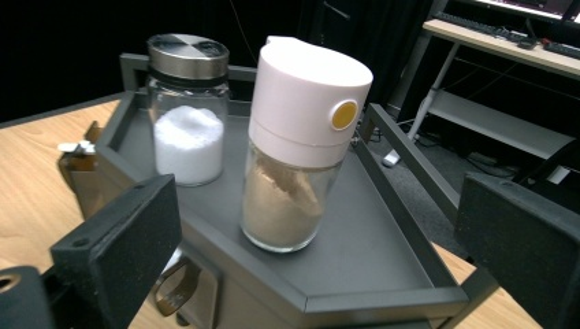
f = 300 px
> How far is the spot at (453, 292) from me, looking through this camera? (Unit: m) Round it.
I'd estimate 0.16 m.
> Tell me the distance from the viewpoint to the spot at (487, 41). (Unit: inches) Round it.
The spot at (487, 41) sits about 49 in away.
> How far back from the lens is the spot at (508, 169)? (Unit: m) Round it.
It's about 2.16 m away.
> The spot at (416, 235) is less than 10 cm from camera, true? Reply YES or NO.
NO
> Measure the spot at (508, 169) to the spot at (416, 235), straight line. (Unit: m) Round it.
2.46 m or so.
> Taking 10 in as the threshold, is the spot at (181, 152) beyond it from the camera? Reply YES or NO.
NO
